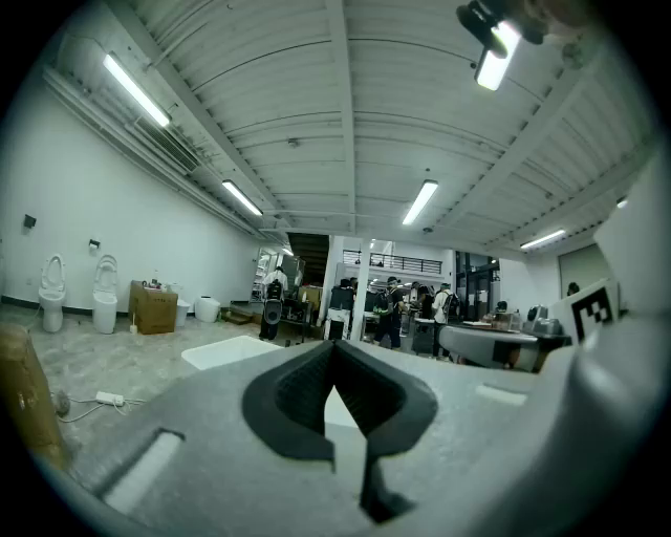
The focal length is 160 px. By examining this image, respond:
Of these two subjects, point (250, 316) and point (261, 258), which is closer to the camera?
point (250, 316)

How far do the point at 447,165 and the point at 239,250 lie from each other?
511.1 centimetres

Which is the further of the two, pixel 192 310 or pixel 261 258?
pixel 261 258

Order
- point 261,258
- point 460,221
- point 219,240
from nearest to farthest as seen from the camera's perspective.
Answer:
1. point 460,221
2. point 219,240
3. point 261,258

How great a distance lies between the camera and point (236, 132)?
150.2 cm

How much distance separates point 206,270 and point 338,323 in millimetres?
3313

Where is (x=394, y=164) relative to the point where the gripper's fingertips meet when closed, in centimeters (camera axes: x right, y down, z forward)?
(79.0, -139.0, 172.3)

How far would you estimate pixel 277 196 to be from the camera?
9.933 feet

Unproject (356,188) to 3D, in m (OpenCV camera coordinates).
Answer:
(0.370, -1.273, 2.488)

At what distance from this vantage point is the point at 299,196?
2.953m

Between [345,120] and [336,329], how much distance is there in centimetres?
325.9

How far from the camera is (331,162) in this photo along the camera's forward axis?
78.61 inches

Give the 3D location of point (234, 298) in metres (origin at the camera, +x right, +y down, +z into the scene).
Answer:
(-3.000, 1.026, 4.208)

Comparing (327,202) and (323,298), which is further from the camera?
(323,298)

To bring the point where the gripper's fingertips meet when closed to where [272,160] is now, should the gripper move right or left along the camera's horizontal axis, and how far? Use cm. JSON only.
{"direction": "left", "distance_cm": 95.5}

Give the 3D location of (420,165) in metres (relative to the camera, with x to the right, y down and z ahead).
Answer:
(1.135, -1.308, 1.737)

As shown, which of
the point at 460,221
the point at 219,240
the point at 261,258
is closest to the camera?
the point at 460,221

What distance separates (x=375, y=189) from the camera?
2436 mm

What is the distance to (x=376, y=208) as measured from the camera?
9.777ft

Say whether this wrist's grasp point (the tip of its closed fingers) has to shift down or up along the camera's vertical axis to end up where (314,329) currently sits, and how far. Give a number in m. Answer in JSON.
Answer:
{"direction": "down", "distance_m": 1.464}

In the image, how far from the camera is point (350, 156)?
166.6 cm

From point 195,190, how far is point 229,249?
188.3cm

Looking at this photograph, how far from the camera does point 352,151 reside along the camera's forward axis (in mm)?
1587

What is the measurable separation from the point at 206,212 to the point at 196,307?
219.8cm

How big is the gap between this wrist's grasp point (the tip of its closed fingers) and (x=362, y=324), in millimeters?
3545

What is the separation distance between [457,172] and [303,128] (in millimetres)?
2062

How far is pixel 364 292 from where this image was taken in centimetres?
352.9
